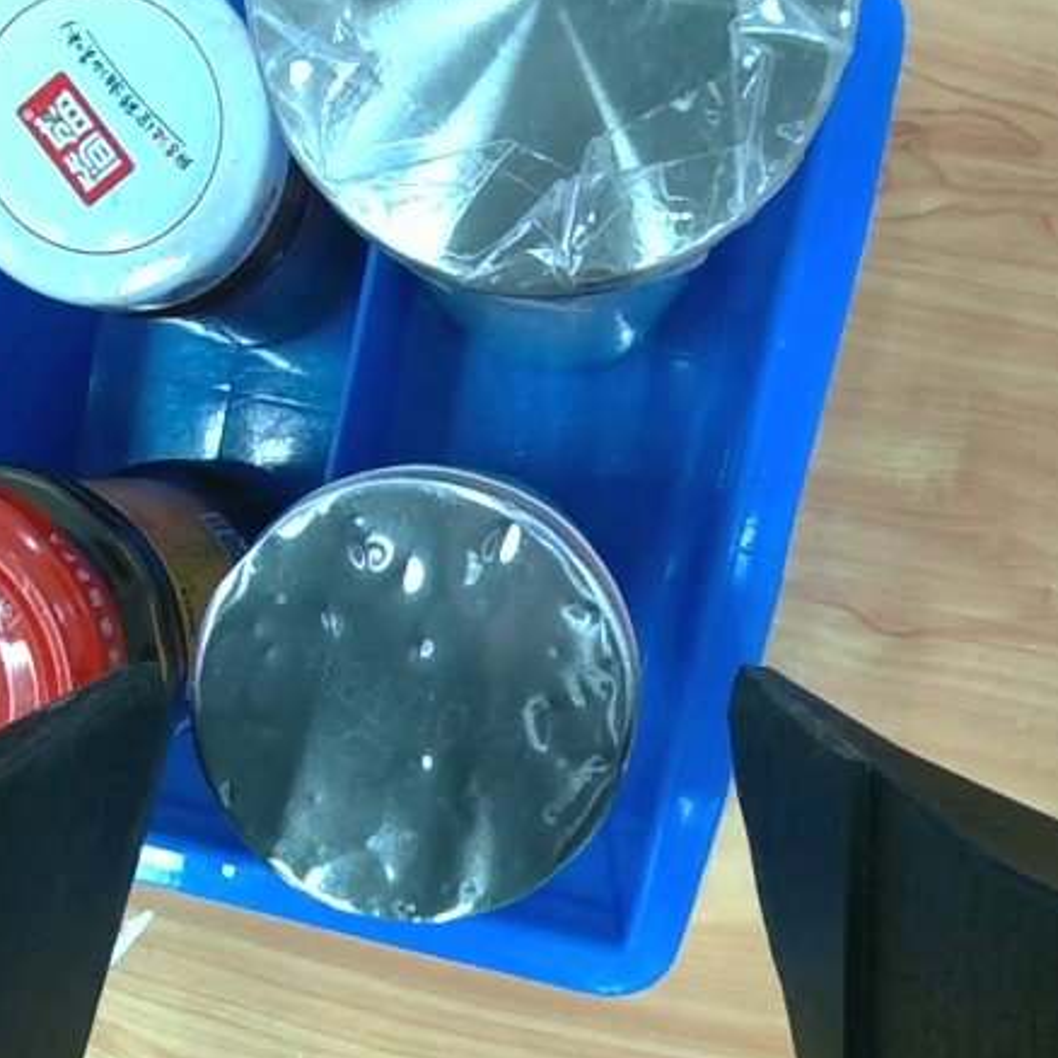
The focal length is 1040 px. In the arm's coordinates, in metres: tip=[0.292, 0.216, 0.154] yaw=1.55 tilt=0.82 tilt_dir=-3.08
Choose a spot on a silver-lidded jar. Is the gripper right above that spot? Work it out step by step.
Silver-lidded jar: pixel (414, 675)
Where the gripper would land: (443, 695)
Error right in the picture ≈ -0.001 m
Error up in the picture ≈ 0.006 m
Picture right, in the arm's axes = (cos(yaw), sin(yaw)) = (cos(1.55), sin(1.55)) = (0.021, 1.000)
Picture up, in the arm's axes = (-sin(yaw), cos(yaw)) = (-1.000, 0.021)
Move = error right * picture right + error up * picture up = -0.001 * (0.021, 1.000) + 0.006 * (-1.000, 0.021) = (-0.006, -0.001) m
Target = tip + move = (0.292, 0.216) + (-0.006, -0.001) = (0.286, 0.215) m
Distance to move = sqrt((-0.006)^2 + (-0.001)^2) = 0.006 m
Lined up (within 0.02 m)? 0.006 < 0.02, so yes
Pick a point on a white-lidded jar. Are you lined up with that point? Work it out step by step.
White-lidded jar: pixel (129, 192)
Where the gripper would land: (443, 695)
Error right in the picture ≈ -0.058 m
Error up in the picture ≈ 0.082 m
Picture right, in the arm's axes = (cos(yaw), sin(yaw)) = (cos(1.55), sin(1.55)) = (0.021, 1.000)
Picture up, in the arm's axes = (-sin(yaw), cos(yaw)) = (-1.000, 0.021)
Move = error right * picture right + error up * picture up = -0.058 * (0.021, 1.000) + 0.082 * (-1.000, 0.021) = (-0.083, -0.056) m
Target = tip + move = (0.292, 0.216) + (-0.083, -0.056) = (0.209, 0.160) m
Distance to move = sqrt((-0.083)^2 + (-0.056)^2) = 0.100 m
Lined up (within 0.02 m)? 0.100 >= 0.02, so no
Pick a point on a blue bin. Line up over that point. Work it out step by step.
Blue bin: pixel (663, 443)
Where the gripper would land: (443, 695)
Error right in the picture ≈ 0.041 m
Error up in the picture ≈ 0.045 m
Picture right, in the arm's axes = (cos(yaw), sin(yaw)) = (cos(1.55), sin(1.55)) = (0.021, 1.000)
Picture up, in the arm's axes = (-sin(yaw), cos(yaw)) = (-1.000, 0.021)
Move = error right * picture right + error up * picture up = 0.041 * (0.021, 1.000) + 0.045 * (-1.000, 0.021) = (-0.044, 0.042) m
Target = tip + move = (0.292, 0.216) + (-0.044, 0.042) = (0.248, 0.258) m
Distance to move = sqrt((-0.044)^2 + 0.042^2) = 0.061 m
Lined up to begin with (within 0.02 m)? 0.061 >= 0.02, so no
